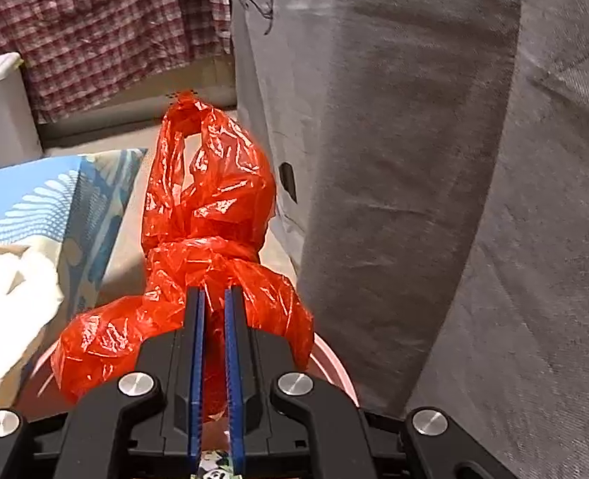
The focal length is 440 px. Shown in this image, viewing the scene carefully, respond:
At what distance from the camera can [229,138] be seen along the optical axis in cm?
17.4

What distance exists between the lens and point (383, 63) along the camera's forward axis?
0.730 feet

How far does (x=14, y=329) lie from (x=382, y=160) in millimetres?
219

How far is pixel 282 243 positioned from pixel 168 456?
30.30 inches

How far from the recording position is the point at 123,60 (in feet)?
3.51

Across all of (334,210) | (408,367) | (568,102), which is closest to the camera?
(568,102)

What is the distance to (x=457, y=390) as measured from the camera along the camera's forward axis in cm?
25.9

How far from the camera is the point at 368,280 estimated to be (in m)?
0.31

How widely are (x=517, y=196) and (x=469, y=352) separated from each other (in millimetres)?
105

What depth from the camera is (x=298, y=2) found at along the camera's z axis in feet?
1.21

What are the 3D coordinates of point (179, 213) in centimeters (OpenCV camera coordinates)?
(-4.3, -1.0, 16.0)

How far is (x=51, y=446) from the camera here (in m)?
0.06

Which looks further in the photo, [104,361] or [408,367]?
[408,367]

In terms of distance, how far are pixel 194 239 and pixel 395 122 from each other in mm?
143

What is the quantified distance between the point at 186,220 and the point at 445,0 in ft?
0.53

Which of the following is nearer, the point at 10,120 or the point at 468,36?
the point at 468,36

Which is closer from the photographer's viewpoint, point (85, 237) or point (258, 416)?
point (258, 416)

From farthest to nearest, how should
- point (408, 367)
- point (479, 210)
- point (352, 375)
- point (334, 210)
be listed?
point (352, 375) > point (408, 367) > point (334, 210) > point (479, 210)

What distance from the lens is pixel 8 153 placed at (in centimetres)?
95.3

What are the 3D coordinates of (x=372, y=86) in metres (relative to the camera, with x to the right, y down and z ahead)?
(0.047, -0.085, 0.234)

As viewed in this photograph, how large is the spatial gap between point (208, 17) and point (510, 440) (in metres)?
1.18

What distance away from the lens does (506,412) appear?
0.20 m

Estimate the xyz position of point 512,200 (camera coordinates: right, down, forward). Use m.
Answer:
(0.109, -0.016, 0.195)
